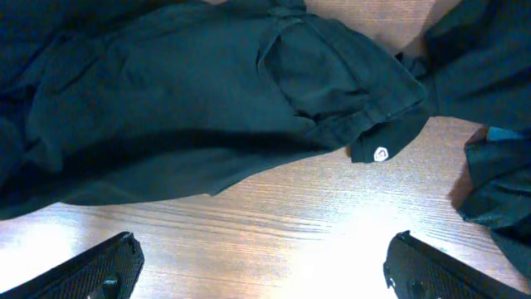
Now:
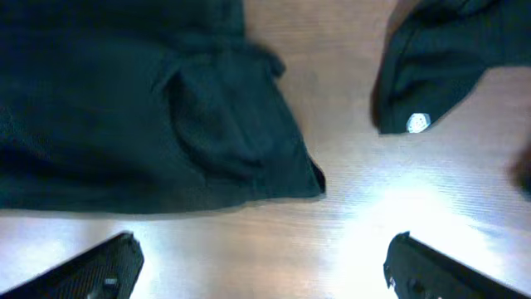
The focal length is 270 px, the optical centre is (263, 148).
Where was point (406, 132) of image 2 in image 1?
[372, 162]
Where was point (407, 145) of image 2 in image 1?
[373, 173]
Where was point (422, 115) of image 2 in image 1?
[385, 149]
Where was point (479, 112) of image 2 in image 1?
[427, 149]
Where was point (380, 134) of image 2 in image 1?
[353, 162]
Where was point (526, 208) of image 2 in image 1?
[464, 229]
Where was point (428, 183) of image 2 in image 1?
[390, 204]
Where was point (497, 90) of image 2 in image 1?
[439, 134]
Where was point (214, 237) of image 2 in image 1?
[208, 246]
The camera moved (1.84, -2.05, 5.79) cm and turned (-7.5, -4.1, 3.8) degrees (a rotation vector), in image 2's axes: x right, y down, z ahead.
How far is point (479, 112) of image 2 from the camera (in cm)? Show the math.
Match in image 1: (427, 149)
Lens distortion: small
Corrected for the turn = (427, 149) rotated by (7.5, 4.1, -3.8) degrees = (455, 100)
Parallax in x = 455 − 479 = -24 px
Pixels from centre = 455 − 263 = 192 px
Depth = (focal length × move right − pixels from centre × move ahead) ÷ parallax = (270 × 1.84 − 192 × 5.79) ÷ (-24) = (496.8 − 1111.68) ÷ (-24) = -614.88 ÷ (-24) = 25.6 cm
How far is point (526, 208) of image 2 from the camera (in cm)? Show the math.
Match in image 1: (464, 229)
Lens distortion: small
Corrected for the turn = (464, 229) rotated by (7.5, 4.1, -3.8) degrees = (494, 181)
Parallax in x = 494 − 526 = -32 px
Pixels from centre = 494 − 263 = 231 px
Depth = (focal length × move right − pixels from centre × move ahead) ÷ parallax = (270 × 1.84 − 231 × 5.79) ÷ (-32) = (496.8 − 1337.49) ÷ (-32) = -840.69 ÷ (-32) = 26.3 cm
